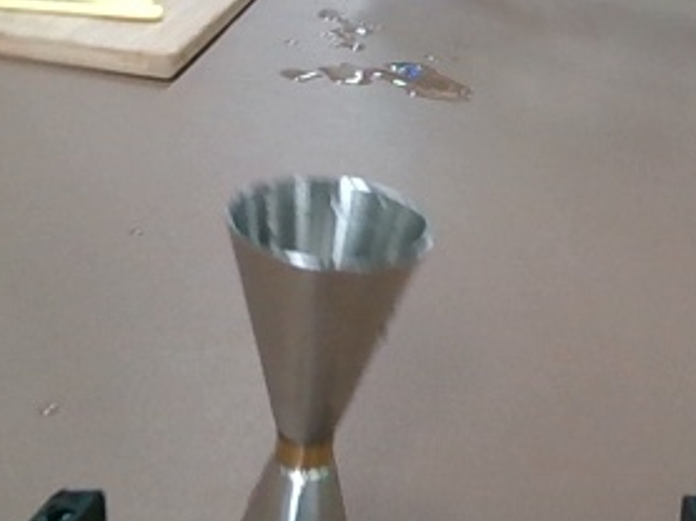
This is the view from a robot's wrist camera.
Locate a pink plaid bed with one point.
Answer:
This image doesn't seem to have a pink plaid bed in it.
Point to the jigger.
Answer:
column 304, row 437
